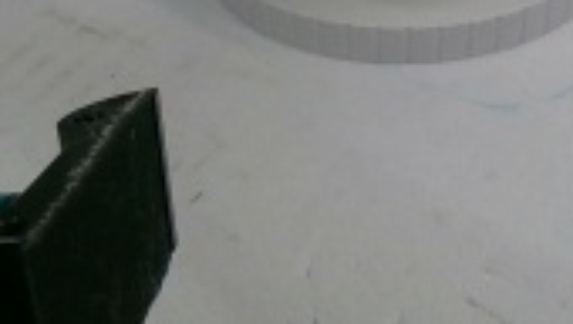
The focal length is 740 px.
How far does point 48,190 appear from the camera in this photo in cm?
8.6

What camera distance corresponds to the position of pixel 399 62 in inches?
9.58

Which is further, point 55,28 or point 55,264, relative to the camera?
point 55,28

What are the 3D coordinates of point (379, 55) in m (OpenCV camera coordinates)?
(0.031, -0.035, 0.243)

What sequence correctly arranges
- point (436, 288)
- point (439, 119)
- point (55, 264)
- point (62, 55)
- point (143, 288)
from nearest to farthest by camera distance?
point (55, 264)
point (143, 288)
point (436, 288)
point (439, 119)
point (62, 55)

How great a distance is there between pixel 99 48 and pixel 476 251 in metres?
0.151

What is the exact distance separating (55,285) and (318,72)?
0.174 metres

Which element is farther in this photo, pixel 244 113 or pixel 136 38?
pixel 136 38

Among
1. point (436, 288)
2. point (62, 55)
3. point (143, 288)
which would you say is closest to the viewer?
point (143, 288)

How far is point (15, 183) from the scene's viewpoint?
22.7cm

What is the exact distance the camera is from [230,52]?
10.12 inches

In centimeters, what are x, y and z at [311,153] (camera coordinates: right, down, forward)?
(0.8, -0.2, 22.2)

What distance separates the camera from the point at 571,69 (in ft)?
0.765

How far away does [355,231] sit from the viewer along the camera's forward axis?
20.0 cm

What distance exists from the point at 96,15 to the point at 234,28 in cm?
5.4

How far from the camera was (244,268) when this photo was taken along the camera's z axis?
0.647 feet

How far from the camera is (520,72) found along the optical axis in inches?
9.22

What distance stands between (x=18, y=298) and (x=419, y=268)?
130 mm

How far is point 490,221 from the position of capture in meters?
0.197

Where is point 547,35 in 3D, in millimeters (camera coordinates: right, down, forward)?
(90, -44, 245)

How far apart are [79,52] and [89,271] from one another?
0.191 metres

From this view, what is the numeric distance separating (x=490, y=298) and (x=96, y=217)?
0.120 m

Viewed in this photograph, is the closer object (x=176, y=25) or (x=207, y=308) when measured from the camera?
(x=207, y=308)
